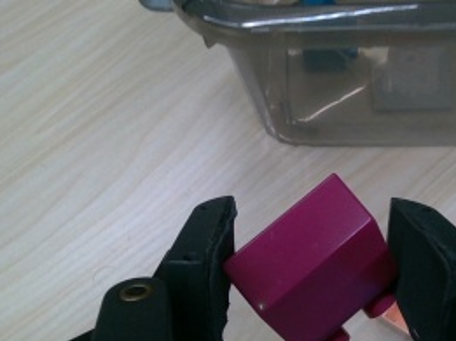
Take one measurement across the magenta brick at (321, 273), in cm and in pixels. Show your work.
Physical size ~ 3.5 cm
Opposite edges: (264, 321), (378, 226)
Size in pixels = sqrt((378 - 264)**2 + (321 - 226)**2) = 148 px
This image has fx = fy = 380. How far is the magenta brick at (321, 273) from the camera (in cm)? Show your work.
Depth = focal length * physical size / size in pixels = 380 * 3.5 / 148 = 9.0 cm
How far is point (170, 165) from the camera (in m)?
0.246
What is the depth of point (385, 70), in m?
0.151
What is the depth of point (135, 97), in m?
0.262
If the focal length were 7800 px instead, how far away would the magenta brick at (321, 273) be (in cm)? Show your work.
Depth = focal length * physical size / size in pixels = 7800 * 3.5 / 148 = 184.5 cm
